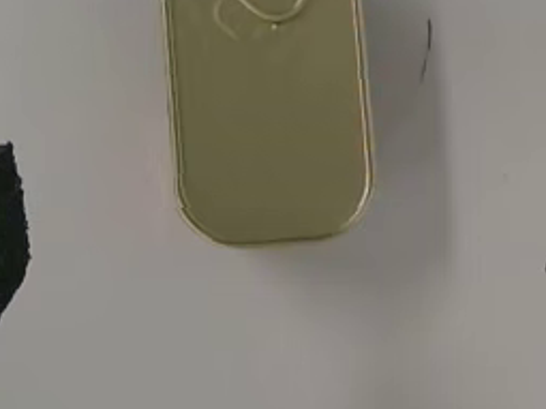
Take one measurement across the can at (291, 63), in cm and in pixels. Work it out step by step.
True size ~ 5.7 cm
Edges: (168, 73), (365, 58)
Size in the image = sqrt((365 - 168)**2 + (73 - 58)**2) = 198 px
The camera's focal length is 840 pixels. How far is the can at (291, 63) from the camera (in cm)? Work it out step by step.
Distance = focal length * true size / size in the image = 840 * 5.7 / 198 = 24.2 cm
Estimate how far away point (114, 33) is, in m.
0.28
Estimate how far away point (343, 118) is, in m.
0.25
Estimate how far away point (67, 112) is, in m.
0.28
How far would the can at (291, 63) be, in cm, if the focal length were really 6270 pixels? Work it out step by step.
Distance = focal length * true size / size in the image = 6270 * 5.7 / 198 = 180.5 cm
